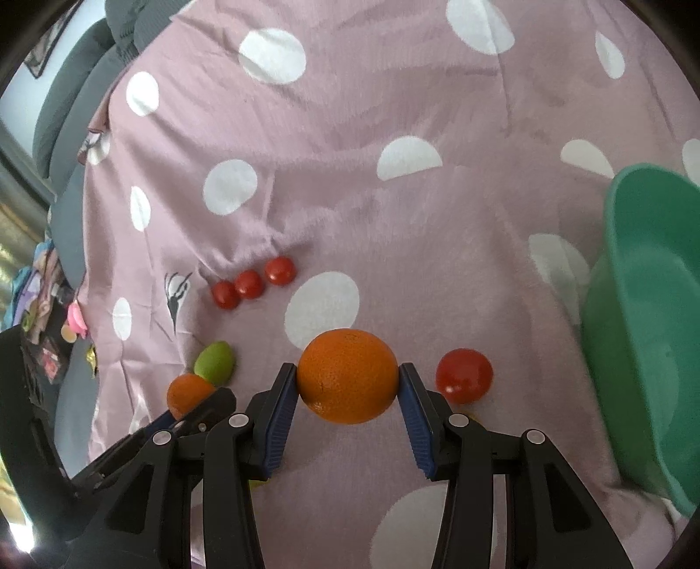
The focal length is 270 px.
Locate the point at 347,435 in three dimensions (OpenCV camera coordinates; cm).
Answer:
(-0.1, 8.7, 15.7)

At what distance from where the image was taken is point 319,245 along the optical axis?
0.24 meters

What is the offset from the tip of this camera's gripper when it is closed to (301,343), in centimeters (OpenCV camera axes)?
(-3.8, -0.2, 7.8)

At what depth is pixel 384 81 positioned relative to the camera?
0.18 meters

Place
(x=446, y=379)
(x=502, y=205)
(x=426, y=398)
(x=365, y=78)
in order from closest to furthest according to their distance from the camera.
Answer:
(x=426, y=398), (x=446, y=379), (x=502, y=205), (x=365, y=78)

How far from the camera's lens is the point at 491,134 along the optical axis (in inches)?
8.13

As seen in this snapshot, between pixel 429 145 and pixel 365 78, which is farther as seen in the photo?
pixel 429 145

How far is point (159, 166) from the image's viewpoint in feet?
0.80

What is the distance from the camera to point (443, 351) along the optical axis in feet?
0.52

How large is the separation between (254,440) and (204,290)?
0.22m

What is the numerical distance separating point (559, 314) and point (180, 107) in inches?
15.39

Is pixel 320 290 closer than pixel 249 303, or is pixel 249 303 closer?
pixel 320 290

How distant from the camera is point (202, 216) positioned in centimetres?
25.5

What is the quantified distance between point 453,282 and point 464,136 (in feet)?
0.54

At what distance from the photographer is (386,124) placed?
0.729 feet

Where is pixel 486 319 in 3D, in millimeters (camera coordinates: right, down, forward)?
(85, 12, 151)

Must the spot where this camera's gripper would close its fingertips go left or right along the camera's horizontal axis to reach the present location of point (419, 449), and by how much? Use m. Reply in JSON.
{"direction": "right", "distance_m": 0.022}

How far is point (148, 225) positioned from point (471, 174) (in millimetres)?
394

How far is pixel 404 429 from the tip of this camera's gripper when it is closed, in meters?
0.05

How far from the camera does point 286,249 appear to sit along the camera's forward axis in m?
0.24

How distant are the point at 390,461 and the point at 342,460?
0.03m

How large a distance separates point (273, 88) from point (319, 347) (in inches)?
9.65

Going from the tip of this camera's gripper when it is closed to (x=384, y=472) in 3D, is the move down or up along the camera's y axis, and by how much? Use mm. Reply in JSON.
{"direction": "down", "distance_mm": 65}

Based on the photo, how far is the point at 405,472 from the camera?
13.0cm

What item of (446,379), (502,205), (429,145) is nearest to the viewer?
(446,379)

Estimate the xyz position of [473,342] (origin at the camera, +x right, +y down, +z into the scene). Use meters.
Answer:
(0.076, 0.026, 0.151)

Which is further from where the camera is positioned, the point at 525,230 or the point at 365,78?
the point at 365,78
